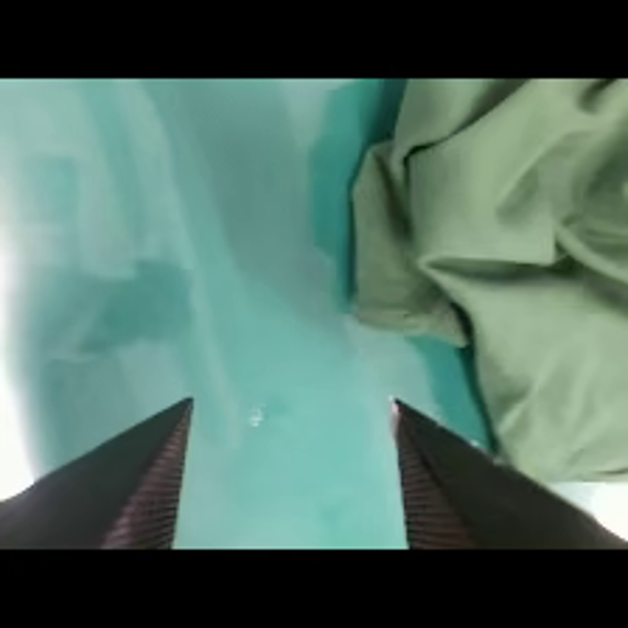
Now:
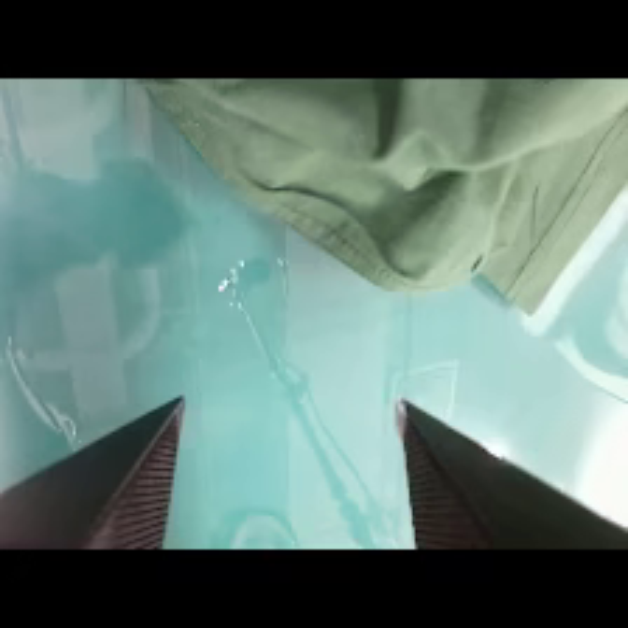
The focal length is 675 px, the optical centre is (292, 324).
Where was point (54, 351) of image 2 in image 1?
out of view
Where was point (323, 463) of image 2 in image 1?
out of view
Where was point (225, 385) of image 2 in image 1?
out of view
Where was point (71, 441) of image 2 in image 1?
out of view
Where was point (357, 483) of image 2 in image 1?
out of view
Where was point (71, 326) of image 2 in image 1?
out of view
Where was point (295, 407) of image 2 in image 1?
out of view
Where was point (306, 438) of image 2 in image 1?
out of view
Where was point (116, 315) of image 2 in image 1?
out of view
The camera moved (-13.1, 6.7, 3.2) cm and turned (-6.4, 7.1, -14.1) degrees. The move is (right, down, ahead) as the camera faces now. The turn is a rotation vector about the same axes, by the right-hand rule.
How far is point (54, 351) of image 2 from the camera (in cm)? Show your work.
Match in image 1: out of view, so can't triangulate
Estimated depth ≈ 24.6 cm
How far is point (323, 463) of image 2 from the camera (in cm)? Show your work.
Match in image 1: out of view, so can't triangulate
Estimated depth ≈ 30.9 cm
